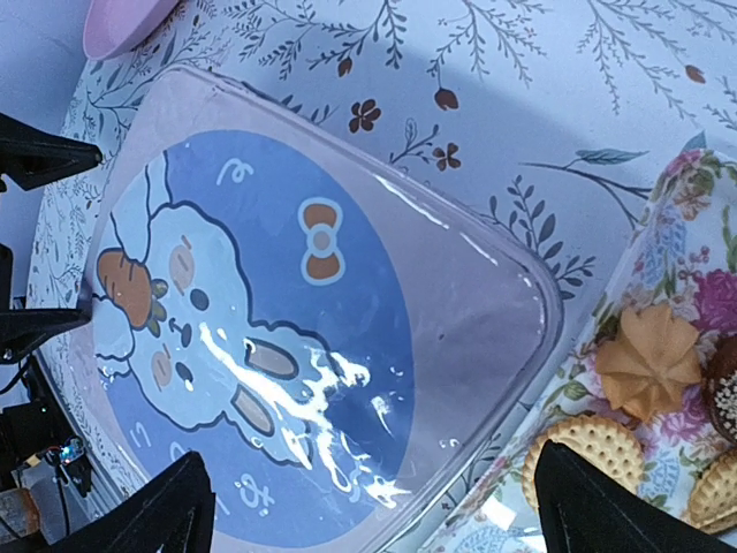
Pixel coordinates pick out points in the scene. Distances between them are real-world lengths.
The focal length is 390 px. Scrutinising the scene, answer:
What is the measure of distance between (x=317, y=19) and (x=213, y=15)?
0.100 meters

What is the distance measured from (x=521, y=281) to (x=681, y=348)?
79 mm

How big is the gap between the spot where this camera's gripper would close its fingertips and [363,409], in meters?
0.020

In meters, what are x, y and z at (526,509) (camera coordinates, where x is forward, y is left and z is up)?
(0.136, -0.066, -0.099)

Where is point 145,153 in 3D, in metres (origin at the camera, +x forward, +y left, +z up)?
(0.138, 0.092, 0.049)

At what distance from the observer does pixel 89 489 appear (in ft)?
1.058

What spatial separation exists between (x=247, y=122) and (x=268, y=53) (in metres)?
0.113

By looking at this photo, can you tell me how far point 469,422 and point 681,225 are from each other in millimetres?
107

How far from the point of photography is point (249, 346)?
121mm

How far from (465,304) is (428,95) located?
0.348 feet

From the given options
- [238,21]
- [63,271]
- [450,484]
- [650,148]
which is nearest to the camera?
[450,484]

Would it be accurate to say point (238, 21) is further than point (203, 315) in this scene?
Yes

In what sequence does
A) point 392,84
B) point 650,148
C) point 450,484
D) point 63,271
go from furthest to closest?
point 63,271 → point 392,84 → point 650,148 → point 450,484

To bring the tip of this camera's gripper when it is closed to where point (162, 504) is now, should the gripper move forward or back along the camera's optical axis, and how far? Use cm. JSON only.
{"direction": "back", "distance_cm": 2.4}

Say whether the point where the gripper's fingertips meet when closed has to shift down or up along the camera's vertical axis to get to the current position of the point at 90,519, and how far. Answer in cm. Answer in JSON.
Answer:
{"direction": "down", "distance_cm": 25.2}

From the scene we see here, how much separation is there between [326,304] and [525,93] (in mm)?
115

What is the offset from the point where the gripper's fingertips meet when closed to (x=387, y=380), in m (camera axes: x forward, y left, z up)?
(0.011, -0.003, 0.023)

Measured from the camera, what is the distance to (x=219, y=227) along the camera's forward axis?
0.123m

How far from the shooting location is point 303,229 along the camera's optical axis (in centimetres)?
11.2

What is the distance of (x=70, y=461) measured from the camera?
1.022 feet

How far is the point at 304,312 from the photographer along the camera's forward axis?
0.371ft

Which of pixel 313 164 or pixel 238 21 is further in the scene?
pixel 238 21

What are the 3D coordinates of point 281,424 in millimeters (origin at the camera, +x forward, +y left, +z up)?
(119, 29, -49)

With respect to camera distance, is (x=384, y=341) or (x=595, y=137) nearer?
(x=384, y=341)

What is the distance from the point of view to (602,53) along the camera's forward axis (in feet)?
0.406

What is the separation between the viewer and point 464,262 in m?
0.094

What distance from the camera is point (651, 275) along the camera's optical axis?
11.8cm
